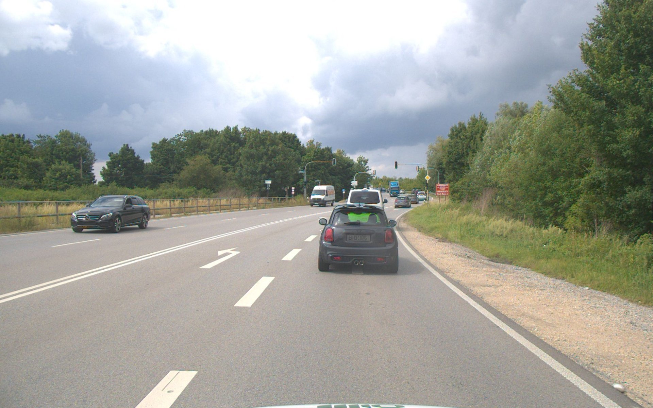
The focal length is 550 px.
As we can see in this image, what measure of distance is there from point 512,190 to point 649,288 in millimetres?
23411

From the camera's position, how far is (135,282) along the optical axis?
391 inches

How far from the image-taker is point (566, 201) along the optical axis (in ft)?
81.2

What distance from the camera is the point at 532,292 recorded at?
10.1 m

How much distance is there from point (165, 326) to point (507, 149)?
3458cm

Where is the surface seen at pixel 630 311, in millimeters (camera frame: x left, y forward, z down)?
(-4756, 8736, 1688)

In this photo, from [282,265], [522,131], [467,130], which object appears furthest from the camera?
[467,130]

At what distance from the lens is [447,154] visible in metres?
69.9

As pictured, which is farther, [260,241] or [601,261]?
[260,241]

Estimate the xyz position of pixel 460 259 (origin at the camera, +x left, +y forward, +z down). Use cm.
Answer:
(-352, 1504, 153)

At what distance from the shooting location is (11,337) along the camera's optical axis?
5.97 meters

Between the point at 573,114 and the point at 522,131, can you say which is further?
the point at 522,131

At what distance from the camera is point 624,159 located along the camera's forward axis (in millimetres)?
17167

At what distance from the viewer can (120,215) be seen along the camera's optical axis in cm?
2307

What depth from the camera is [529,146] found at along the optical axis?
105ft

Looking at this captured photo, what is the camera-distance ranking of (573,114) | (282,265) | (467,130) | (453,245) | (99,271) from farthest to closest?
(467,130)
(453,245)
(573,114)
(282,265)
(99,271)

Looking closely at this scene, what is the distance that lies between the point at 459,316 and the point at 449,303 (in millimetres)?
933

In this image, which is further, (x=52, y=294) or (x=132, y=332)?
(x=52, y=294)

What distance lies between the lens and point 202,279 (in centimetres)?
1042

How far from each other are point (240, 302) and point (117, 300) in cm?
187

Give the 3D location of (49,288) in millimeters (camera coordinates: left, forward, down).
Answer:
(4701, 9134, 1395)

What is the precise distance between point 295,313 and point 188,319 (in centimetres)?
141

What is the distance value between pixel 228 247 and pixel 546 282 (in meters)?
9.38
